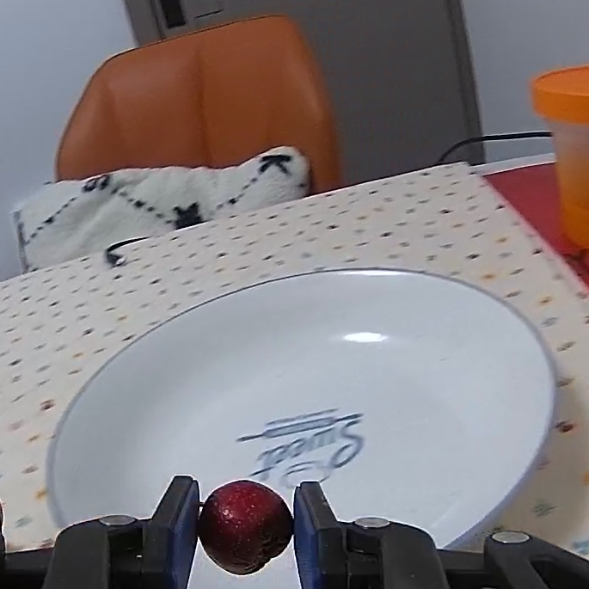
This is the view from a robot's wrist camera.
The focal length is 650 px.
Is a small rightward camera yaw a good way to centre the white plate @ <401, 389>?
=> Yes
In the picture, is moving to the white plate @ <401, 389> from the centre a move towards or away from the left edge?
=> Away from
